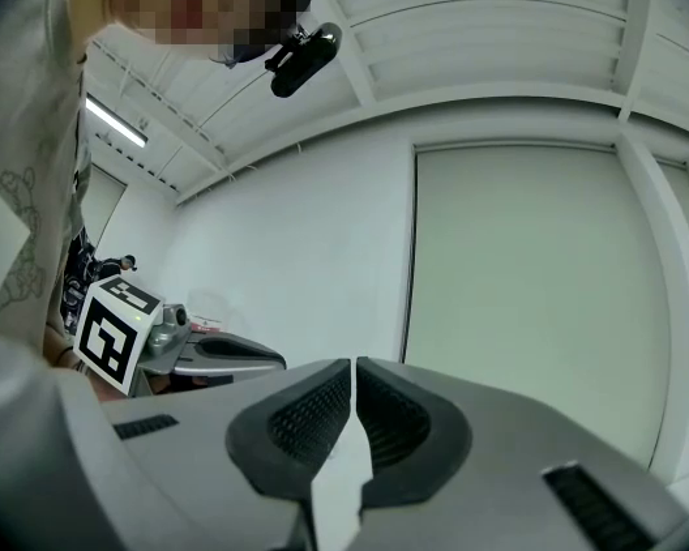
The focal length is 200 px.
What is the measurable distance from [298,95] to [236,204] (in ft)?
3.631

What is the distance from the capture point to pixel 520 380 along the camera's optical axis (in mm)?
588

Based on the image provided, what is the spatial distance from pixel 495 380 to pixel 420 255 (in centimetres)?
66.3

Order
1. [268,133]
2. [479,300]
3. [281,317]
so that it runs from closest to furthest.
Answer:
[479,300] < [281,317] < [268,133]

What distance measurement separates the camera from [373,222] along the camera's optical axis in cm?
95.8

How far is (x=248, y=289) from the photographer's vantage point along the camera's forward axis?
1226mm

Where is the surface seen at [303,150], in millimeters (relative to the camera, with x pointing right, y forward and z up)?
(-360, 1490, 1061)

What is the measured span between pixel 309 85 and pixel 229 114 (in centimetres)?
85.3

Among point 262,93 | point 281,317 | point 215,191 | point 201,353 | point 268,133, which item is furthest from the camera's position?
point 215,191

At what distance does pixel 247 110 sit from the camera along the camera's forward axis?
1296 mm

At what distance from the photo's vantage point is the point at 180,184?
243.9 cm

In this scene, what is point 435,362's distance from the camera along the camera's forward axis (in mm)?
770

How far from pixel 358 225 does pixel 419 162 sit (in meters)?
0.641

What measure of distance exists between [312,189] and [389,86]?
0.896 m

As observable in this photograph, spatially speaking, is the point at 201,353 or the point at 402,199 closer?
the point at 201,353

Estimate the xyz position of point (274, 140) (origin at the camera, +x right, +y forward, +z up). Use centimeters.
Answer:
(-60.6, 142.5, 114.3)

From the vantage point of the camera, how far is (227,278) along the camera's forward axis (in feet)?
4.535

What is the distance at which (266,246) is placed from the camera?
127.5cm

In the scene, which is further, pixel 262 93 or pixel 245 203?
pixel 245 203

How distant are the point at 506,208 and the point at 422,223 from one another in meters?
0.465

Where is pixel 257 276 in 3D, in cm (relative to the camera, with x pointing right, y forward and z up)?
(-56.2, 122.4, -0.8)

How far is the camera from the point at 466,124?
887mm

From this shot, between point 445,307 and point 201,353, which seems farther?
point 445,307
